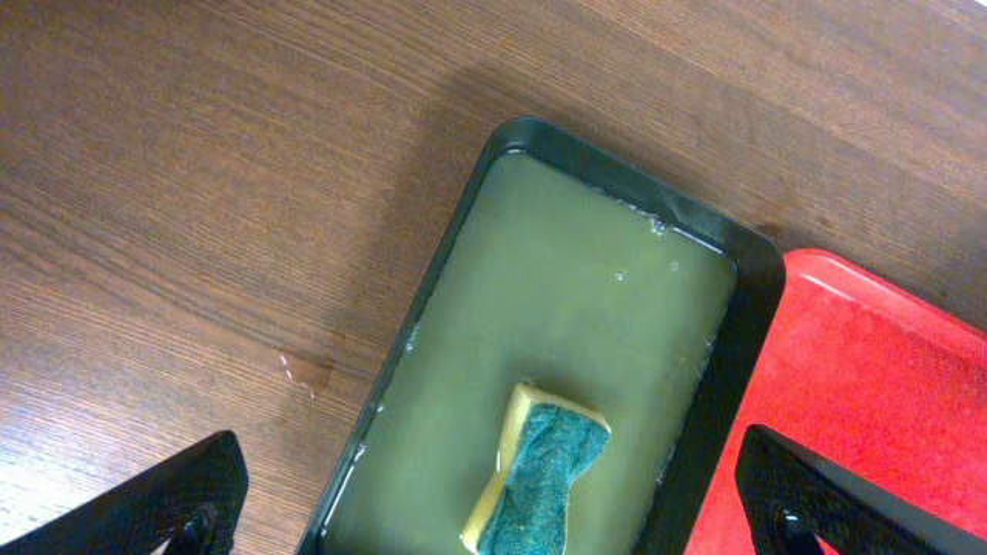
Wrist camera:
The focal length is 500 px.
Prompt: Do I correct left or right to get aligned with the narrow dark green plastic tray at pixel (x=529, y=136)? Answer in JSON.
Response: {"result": "right"}

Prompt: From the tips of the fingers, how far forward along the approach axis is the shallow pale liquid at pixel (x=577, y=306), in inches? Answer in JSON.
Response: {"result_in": 7.8}

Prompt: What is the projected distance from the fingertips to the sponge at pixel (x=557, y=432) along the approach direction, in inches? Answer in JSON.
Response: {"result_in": 5.3}

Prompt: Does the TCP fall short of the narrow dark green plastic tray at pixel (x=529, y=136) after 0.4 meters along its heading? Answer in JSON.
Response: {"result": false}

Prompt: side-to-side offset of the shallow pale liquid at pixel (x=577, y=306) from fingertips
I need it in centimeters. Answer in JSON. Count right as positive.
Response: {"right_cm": 5.0}

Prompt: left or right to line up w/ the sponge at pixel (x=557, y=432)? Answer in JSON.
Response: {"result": "right"}

